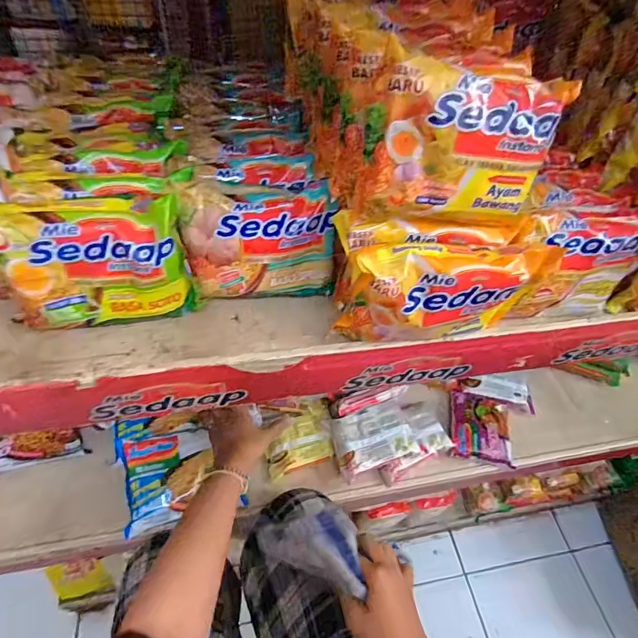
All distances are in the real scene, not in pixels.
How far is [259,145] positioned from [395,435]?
1.566 ft

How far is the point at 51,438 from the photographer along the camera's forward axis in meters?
0.638

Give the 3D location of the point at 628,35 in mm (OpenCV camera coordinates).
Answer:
(276, -253, 374)

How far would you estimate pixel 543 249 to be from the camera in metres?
0.298

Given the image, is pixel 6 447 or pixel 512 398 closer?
pixel 6 447

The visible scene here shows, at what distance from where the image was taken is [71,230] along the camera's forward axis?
11.38 inches

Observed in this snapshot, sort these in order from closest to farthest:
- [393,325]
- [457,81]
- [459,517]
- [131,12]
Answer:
[457,81] < [393,325] < [131,12] < [459,517]

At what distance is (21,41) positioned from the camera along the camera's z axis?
48.8 centimetres

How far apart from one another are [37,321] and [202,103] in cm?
25.8

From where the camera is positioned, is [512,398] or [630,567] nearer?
[512,398]

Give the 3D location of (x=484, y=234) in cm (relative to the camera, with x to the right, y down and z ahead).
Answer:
(12.5, -6.4, 31.9)

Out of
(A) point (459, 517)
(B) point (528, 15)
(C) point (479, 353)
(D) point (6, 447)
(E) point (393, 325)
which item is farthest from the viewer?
(A) point (459, 517)

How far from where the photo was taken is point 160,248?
305 millimetres

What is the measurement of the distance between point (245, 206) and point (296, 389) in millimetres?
169

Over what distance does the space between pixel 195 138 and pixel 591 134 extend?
38.2 centimetres

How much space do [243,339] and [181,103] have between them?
0.811 feet

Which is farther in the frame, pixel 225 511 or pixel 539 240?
pixel 225 511

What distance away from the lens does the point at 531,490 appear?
1.037 metres

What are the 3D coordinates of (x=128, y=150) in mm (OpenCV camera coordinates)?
(-157, -139, 347)

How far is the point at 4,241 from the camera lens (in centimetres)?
28.2

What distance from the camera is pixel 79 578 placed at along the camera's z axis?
868 mm

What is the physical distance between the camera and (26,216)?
281mm
